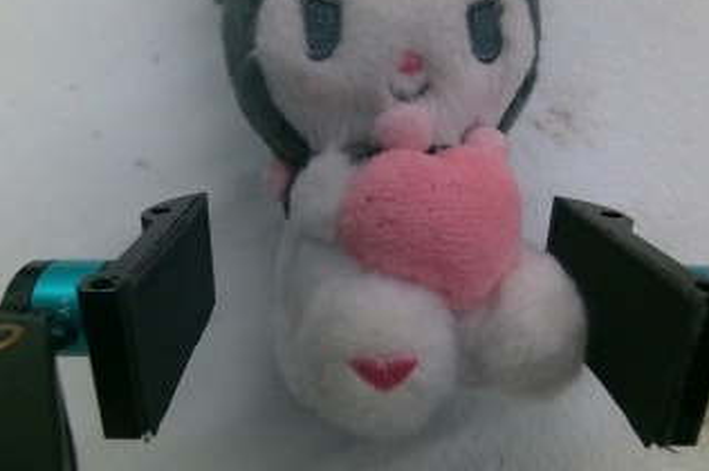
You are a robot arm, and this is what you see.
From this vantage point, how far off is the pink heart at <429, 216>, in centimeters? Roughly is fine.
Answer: 7 cm
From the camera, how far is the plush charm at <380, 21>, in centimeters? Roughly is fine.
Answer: 8 cm
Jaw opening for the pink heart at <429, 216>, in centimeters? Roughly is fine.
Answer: 3 cm
